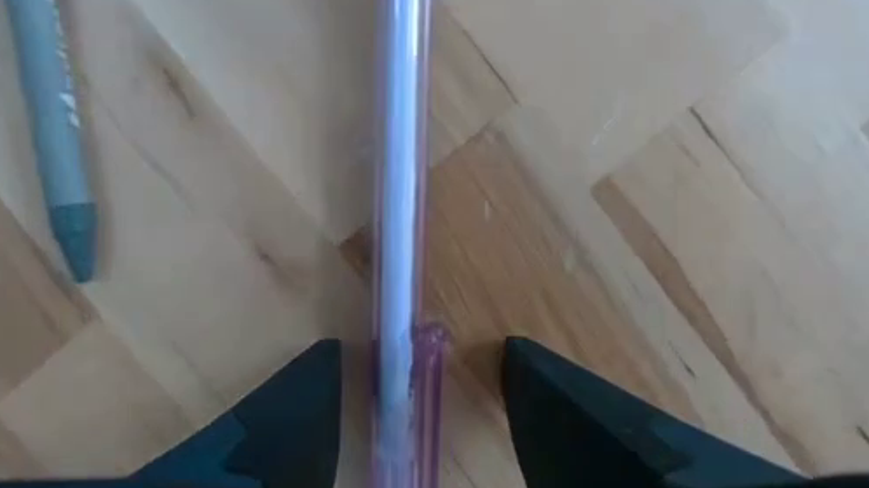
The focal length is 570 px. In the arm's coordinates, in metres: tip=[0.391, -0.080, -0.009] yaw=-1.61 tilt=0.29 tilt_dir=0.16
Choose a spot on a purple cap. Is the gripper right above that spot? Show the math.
Purple cap: pixel (426, 447)
Going straight down, the gripper lands at: (431, 359)
Error right in the picture ~ 0.000 m
Error up in the picture ~ -0.017 m
Picture right, in the arm's axes = (cos(yaw), sin(yaw)) = (cos(-1.61), sin(-1.61)) = (-0.039, -0.999)
Picture up, in the arm's axes = (-sin(yaw), cos(yaw)) = (0.999, -0.039)
Move = error right * picture right + error up * picture up = 0.000 * (-0.039, -0.999) + (-0.017) * (0.999, -0.039) = (-0.017, 0.001) m
New position = tip + move = (0.391, -0.080) + (-0.017, 0.001) = (0.374, -0.079) m
Length of the move = sqrt((-0.017)**2 + 0.001**2) = 0.017 m
Lined up (within 0.02 m)? 0.017 < 0.02, so yes
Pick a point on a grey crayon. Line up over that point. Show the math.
Grey crayon: pixel (49, 107)
Going straight down, the gripper lands at: (431, 359)
Error right in the picture ~ -0.070 m
Error up in the picture ~ 0.047 m
Picture right, in the arm's axes = (cos(yaw), sin(yaw)) = (cos(-1.61), sin(-1.61)) = (-0.039, -0.999)
Picture up, in the arm's axes = (-sin(yaw), cos(yaw)) = (0.999, -0.039)
Move = error right * picture right + error up * picture up = -0.070 * (-0.039, -0.999) + 0.047 * (0.999, -0.039) = (0.050, 0.068) m
New position = tip + move = (0.391, -0.080) + (0.050, 0.068) = (0.441, -0.012) m
Length of the move = sqrt(0.050**2 + 0.068**2) = 0.084 m
Lined up before moving (within 0.02 m)? 0.084 >= 0.02, so no
